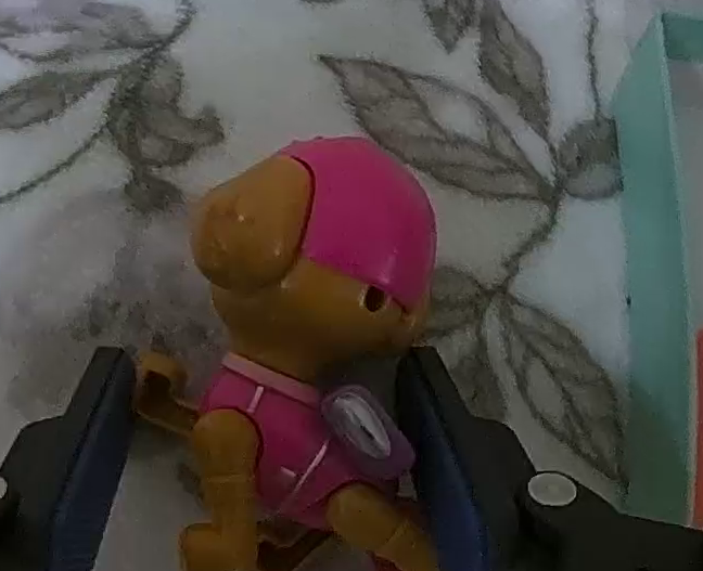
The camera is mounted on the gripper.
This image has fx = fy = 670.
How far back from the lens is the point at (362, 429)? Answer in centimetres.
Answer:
Relative to the camera, the point at (362, 429) sits at a depth of 9.8 cm.
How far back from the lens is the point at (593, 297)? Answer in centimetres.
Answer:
Relative to the camera, the point at (593, 297) sits at a depth of 13.7 cm.
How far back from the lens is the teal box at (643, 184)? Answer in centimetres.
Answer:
Relative to the camera, the teal box at (643, 184) sits at a depth of 12.9 cm.
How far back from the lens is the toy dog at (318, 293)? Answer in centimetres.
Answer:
Relative to the camera, the toy dog at (318, 293) sits at a depth of 9.9 cm.
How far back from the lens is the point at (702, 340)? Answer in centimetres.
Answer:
Relative to the camera, the point at (702, 340) sits at a depth of 11.3 cm.
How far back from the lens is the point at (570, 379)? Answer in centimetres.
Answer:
Relative to the camera, the point at (570, 379) sits at a depth of 13.1 cm.
